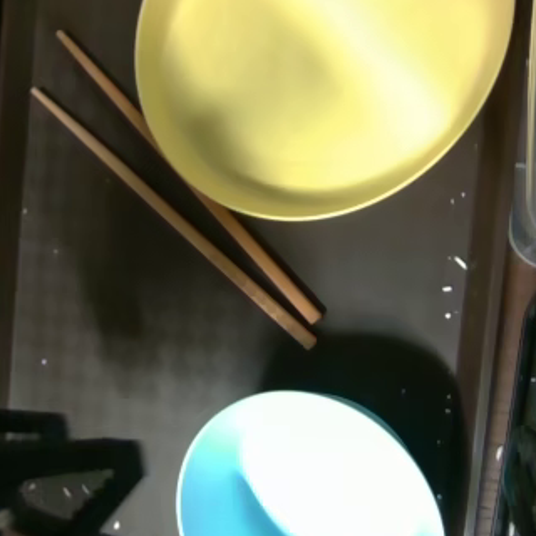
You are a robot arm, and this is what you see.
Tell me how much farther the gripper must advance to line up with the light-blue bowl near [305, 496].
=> 133 millimetres
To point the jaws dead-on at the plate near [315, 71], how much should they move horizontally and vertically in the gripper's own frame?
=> right by 42 millimetres; up by 48 millimetres
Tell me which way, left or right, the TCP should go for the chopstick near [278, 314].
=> right
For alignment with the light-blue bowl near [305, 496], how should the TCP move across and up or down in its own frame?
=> right by 37 millimetres; down by 151 millimetres
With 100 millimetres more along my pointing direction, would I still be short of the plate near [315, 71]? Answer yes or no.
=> yes
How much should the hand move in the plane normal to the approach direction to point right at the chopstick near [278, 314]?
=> right by 23 millimetres; down by 67 millimetres
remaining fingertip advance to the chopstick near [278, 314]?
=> 174 millimetres
